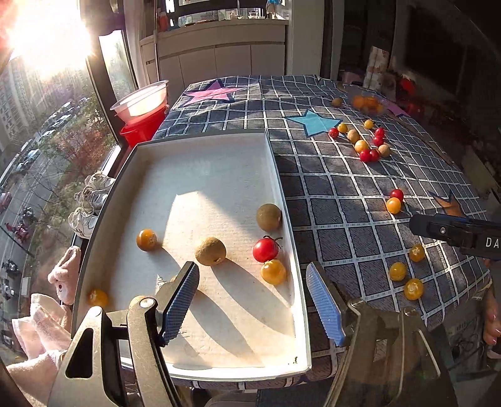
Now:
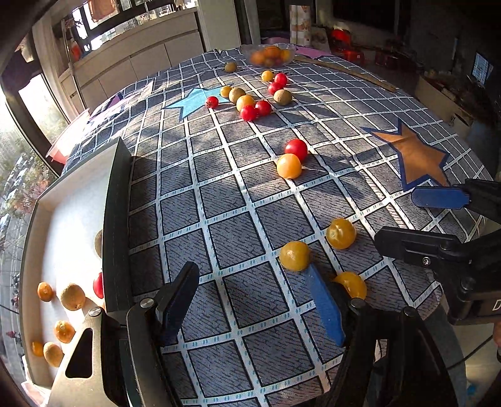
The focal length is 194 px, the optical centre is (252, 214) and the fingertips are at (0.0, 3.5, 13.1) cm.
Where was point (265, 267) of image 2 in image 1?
[380, 262]
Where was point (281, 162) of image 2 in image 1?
[390, 201]
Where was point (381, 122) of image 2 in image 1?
[439, 190]
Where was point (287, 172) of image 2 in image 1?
[392, 209]
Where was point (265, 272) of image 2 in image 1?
[380, 265]
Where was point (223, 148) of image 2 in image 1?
[350, 177]
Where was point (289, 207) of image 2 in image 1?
[391, 230]
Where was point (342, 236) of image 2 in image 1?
[418, 254]
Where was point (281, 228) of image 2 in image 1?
[387, 242]
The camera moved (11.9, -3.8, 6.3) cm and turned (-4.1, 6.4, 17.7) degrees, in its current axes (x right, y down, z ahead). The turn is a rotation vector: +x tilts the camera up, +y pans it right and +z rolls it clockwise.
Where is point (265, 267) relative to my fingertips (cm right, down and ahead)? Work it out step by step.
Match in image 1: (380, 262)
Lens distortion: too large to triangulate
Estimated depth ≈ 12.7 cm
Right of the camera = (x − centre x) × depth ÷ focal length = (265 − 252) × 12.7 ÷ 194 = 0.9 cm
Down from the camera = (y − centre y) × depth ÷ focal length = (267 − 214) × 12.7 ÷ 194 = 3.5 cm
From the fingertips = (right, down, depth) − fingertips = (0.9, 3.5, 12.7) − (0.0, 3.5, 13.1) = (0.9, 0.0, -0.4) cm
Between the fingers? yes
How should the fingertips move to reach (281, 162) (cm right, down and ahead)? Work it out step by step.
Match in image 1: (390, 201)
Lens distortion: too large to triangulate
Estimated depth ≈ 15.9 cm
Right of the camera = (x − centre x) × depth ÷ focal length = (281 − 252) × 15.9 ÷ 194 = 2.4 cm
Down from the camera = (y − centre y) × depth ÷ focal length = (162 − 214) × 15.9 ÷ 194 = -4.3 cm
From the fingertips = (right, down, depth) − fingertips = (2.4, -4.3, 15.9) − (0.0, 3.5, 13.1) = (2.4, -7.8, 2.8) cm
Between the fingers? no
